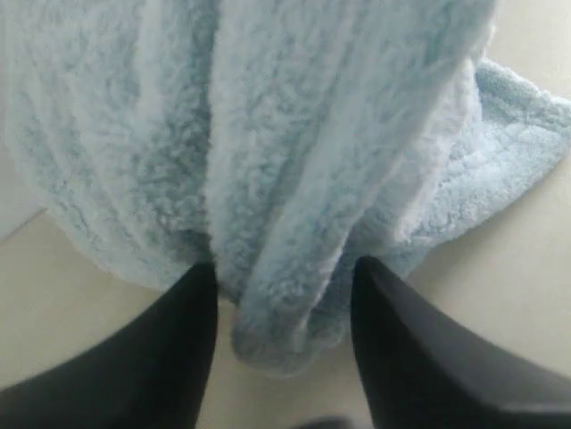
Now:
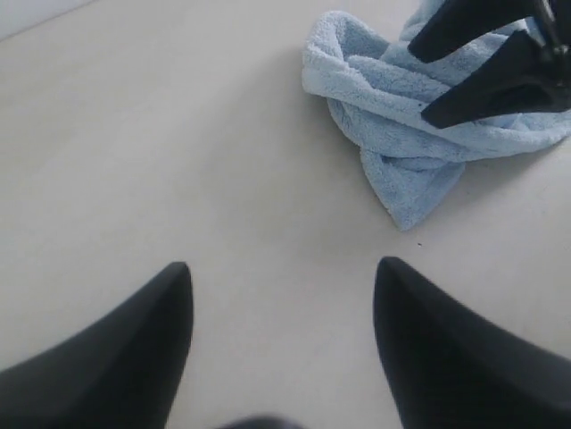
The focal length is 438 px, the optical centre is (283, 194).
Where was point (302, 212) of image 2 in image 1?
out of view
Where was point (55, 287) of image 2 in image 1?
out of view
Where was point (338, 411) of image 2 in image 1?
out of view
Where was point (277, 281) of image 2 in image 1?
out of view
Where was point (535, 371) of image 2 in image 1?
on the gripper
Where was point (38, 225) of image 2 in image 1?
out of view
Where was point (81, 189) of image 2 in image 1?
out of view
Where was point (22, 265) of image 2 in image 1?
out of view
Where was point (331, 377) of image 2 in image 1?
out of view
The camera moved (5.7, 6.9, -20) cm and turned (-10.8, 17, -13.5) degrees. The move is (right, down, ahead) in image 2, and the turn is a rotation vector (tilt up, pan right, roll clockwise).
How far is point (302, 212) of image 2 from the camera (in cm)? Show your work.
Same point in image 1: out of view, so can't triangulate
Depth ≈ 33.1 cm
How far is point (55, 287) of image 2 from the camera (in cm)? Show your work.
Same point in image 1: out of view, so can't triangulate
Depth ≈ 26.9 cm
